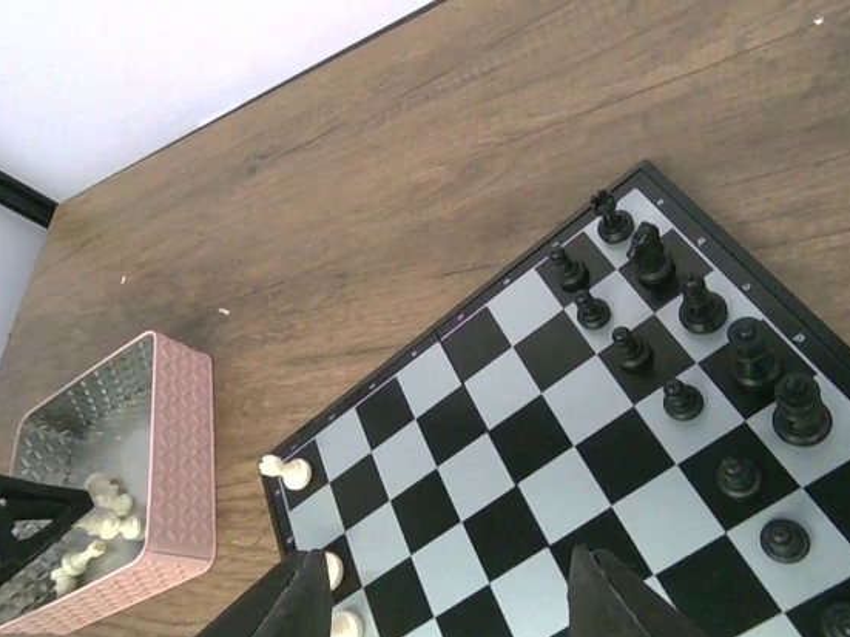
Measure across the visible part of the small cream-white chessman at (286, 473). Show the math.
Physical size: about 2.9 cm
Opposite edges: (260, 470), (311, 476)
Apparent size = sqrt((311 - 260)^2 + (476 - 470)^2) = 51 px
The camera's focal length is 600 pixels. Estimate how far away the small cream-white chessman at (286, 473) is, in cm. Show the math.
Distance = focal length * physical size / apparent size = 600 * 2.9 / 51 = 34.1 cm
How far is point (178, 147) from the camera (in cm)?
63.9
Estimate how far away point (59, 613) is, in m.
0.393
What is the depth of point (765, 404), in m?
0.235
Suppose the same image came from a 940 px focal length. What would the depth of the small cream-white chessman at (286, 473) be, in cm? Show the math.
Distance = focal length * physical size / apparent size = 940 * 2.9 / 51 = 53.5 cm
